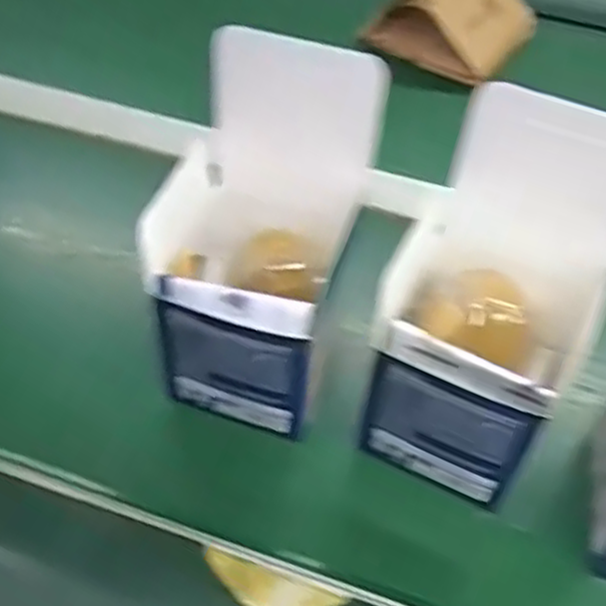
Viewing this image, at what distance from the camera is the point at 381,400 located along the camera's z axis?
0.378 m

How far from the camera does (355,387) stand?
0.410 metres

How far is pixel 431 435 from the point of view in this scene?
0.376 metres

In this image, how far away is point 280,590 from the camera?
0.360 meters

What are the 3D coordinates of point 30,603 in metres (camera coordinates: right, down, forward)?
(-0.157, 0.173, 0.443)

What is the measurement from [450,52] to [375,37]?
0.068 m

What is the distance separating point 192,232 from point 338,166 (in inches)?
3.55

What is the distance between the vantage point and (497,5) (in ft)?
2.089

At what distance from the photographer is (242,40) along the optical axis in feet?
1.127

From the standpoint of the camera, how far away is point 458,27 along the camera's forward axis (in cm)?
61.7

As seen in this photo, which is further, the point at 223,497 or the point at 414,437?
the point at 223,497

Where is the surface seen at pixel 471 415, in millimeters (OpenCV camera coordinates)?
(77, 51, 354)

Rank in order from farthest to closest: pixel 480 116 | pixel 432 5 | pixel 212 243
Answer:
pixel 432 5
pixel 212 243
pixel 480 116

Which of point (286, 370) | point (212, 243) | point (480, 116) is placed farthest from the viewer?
point (212, 243)

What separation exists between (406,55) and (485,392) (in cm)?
37.4

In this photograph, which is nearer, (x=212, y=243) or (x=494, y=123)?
(x=494, y=123)

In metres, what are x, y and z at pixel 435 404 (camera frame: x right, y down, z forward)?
(0.061, 0.047, 0.361)

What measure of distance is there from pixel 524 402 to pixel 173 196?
7.30 inches

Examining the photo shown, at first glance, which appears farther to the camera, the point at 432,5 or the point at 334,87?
the point at 432,5

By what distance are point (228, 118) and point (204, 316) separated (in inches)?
3.89

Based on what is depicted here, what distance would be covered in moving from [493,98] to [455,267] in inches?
3.76

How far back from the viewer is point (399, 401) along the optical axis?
1.223ft

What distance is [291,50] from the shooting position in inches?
13.39
